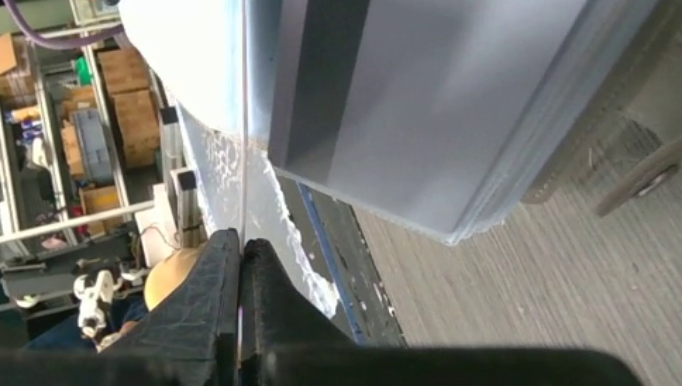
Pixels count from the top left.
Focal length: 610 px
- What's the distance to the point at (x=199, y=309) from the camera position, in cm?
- Around 9.6 centimeters.
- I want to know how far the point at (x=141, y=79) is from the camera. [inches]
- That's 163.9 inches.
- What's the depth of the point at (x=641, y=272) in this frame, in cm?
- 17.1 centimeters from the camera.
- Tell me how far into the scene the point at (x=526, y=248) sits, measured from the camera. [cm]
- The camera is 21.4 centimeters from the point at (x=526, y=248).
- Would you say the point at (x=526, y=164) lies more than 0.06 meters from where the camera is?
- Yes
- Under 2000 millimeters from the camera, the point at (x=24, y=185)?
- No
